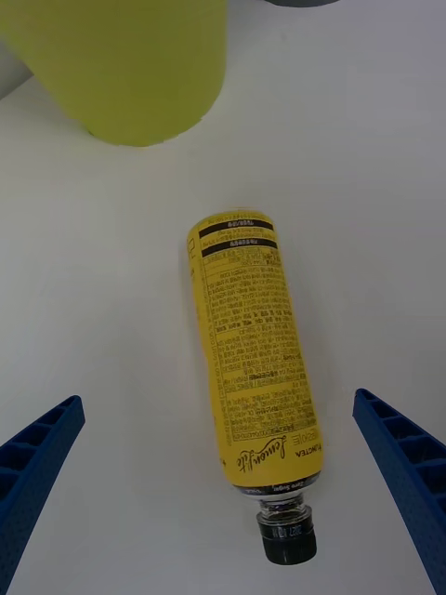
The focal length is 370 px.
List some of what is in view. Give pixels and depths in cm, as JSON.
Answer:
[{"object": "slim yellow-labelled PET bottle", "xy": [255, 365], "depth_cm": 20.6}, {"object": "light green bin", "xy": [121, 66], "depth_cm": 24.3}]

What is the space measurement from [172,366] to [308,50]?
31.1cm

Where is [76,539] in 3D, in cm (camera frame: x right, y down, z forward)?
(-9.9, 16.4, 24.8)

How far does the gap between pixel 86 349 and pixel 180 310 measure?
7.9cm

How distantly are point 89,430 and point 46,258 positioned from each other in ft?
0.482

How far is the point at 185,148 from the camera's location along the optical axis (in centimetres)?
32.2

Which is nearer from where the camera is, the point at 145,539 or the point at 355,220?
the point at 145,539

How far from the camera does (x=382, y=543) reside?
8.86 inches

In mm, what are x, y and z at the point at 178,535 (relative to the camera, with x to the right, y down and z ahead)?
(-29, 157, 241)

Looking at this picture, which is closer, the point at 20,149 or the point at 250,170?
the point at 250,170

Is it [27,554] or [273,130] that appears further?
[273,130]

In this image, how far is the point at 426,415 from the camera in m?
0.238

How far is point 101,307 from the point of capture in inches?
11.44

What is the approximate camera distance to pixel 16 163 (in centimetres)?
33.7

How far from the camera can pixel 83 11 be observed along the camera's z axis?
0.663 feet

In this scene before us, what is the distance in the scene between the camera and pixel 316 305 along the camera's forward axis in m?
0.267

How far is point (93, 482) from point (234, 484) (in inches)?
4.44

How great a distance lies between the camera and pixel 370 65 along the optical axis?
1.058 feet
